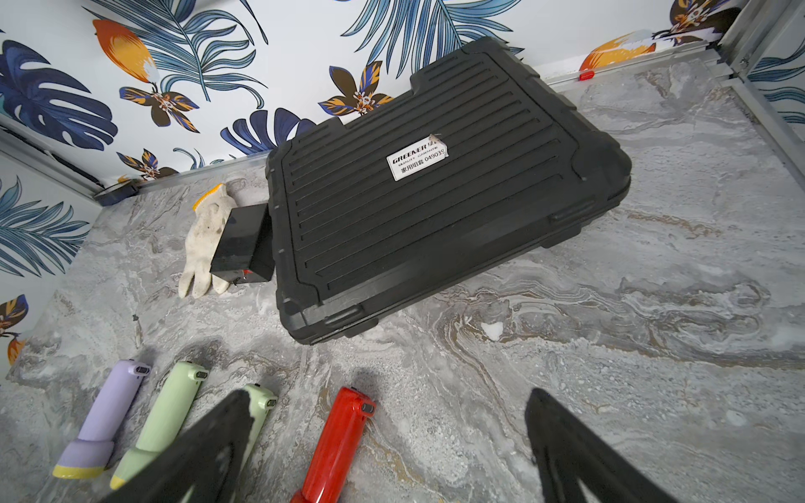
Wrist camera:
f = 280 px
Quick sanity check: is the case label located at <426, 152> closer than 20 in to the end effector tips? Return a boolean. True
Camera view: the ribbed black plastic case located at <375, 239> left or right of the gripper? Left.
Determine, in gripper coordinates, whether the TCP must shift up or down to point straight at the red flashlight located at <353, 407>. Down.
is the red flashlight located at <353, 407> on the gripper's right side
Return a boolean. False
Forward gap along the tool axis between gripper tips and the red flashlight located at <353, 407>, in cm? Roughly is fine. 11 cm.
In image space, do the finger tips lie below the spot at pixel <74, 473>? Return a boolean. False.
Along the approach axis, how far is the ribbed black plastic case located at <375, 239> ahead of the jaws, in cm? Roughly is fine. 20 cm.
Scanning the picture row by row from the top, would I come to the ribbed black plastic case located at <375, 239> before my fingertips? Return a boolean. True.
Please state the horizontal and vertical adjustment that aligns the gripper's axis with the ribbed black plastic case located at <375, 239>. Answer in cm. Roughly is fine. 2 cm to the left; 4 cm down.
